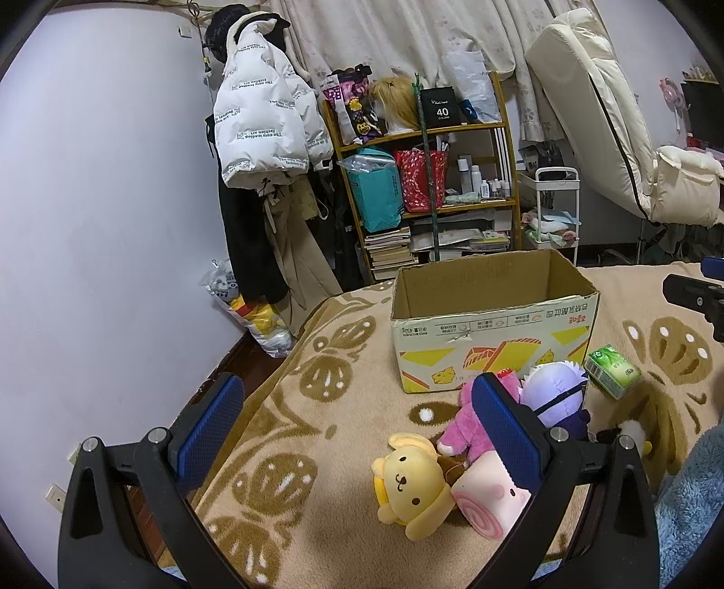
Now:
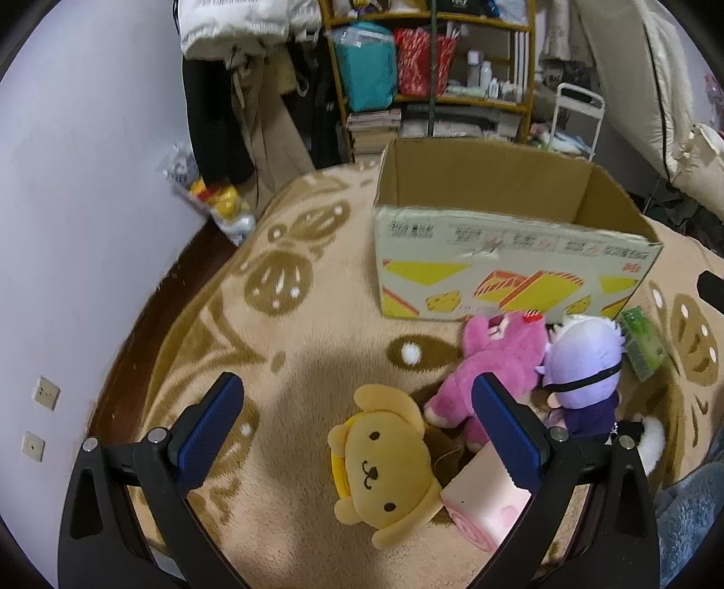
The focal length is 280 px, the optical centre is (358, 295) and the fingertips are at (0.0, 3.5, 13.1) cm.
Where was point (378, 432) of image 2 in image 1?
[405, 457]
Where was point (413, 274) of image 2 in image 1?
[420, 360]
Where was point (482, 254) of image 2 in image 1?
[461, 339]
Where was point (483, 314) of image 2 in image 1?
[471, 380]
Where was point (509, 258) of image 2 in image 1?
[479, 338]
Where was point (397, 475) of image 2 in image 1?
[419, 480]
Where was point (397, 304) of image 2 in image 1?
[413, 382]
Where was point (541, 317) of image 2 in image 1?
[511, 372]
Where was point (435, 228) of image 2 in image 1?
[428, 328]
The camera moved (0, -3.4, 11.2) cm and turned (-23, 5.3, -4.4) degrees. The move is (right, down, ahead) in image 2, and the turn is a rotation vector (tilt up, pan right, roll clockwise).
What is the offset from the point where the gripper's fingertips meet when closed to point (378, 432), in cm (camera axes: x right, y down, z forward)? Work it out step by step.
Match in image 1: (405, 457)
Lens distortion: too large to triangulate
Estimated depth ≈ 15.8 cm
Right of the camera ≈ 1.3 cm
Down from the camera ≈ 8.5 cm
Offset = (right, down, depth) - fingertips = (1.3, 8.5, 15.8) - (0.0, 3.5, 13.1) = (1.3, 5.0, 2.7) cm
Between the fingers? no
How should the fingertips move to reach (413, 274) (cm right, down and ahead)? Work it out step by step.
Match in image 1: (420, 360)
Lens distortion: too large to triangulate
Estimated depth ≈ 19.9 cm
Right of the camera = (x - centre x) · depth / focal length = (413 - 358) · 19.9 / 280 = 3.9 cm
Down from the camera = (y - centre y) · depth / focal length = (274 - 295) · 19.9 / 280 = -1.5 cm
Offset = (right, down, depth) - fingertips = (3.9, -1.5, 19.9) - (0.0, 3.5, 13.1) = (3.9, -5.0, 6.8) cm
Between the fingers? no
